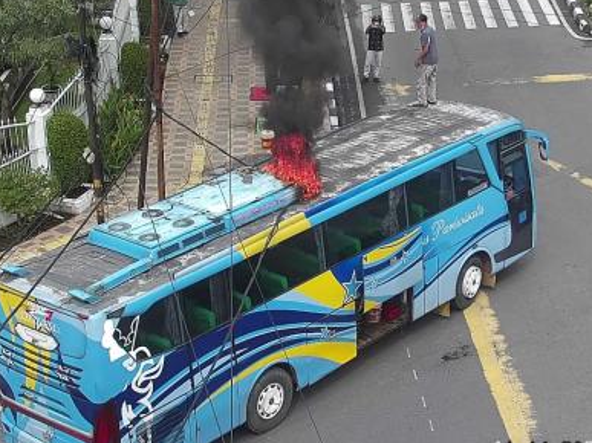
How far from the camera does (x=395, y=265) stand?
1301 cm

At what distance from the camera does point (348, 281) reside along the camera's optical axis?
12478 mm

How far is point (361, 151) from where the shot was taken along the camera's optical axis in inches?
528

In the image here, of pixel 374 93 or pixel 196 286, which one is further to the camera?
pixel 374 93

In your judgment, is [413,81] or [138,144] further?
[413,81]

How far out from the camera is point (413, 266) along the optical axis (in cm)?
1327

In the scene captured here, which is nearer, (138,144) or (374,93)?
(138,144)

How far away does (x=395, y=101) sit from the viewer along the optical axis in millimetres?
21143

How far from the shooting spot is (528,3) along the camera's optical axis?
88.2 ft

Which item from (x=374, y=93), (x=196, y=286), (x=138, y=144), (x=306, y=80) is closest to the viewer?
(x=196, y=286)

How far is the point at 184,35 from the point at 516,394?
1456 centimetres

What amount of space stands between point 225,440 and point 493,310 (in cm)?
414

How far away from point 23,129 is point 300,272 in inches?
260

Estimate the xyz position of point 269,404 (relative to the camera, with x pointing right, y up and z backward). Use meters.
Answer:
(-0.26, -1.85, -11.94)

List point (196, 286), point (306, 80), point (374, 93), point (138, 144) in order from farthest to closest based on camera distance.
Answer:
point (374, 93)
point (138, 144)
point (306, 80)
point (196, 286)

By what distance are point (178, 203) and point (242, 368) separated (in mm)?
1841

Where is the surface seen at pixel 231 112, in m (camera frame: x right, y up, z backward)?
(-1.14, 1.94, -20.88)

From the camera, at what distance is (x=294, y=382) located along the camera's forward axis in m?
12.2

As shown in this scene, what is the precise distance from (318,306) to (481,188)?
2990 mm

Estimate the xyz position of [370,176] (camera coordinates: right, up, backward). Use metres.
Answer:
(0.81, 0.49, -12.74)

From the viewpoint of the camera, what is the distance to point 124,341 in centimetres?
1027

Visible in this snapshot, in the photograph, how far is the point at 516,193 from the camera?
575 inches

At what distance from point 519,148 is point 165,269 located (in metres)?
5.60
